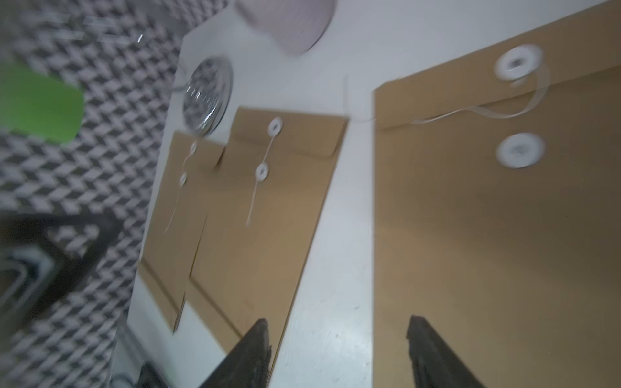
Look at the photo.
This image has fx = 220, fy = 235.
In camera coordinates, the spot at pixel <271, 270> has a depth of 0.285 m.
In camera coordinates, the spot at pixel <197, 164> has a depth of 0.440 m.
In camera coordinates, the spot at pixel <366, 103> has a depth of 0.240 m.
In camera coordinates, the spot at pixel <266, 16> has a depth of 0.267 m.
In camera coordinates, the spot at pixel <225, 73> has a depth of 0.413 m.
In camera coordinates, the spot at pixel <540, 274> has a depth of 0.144 m.
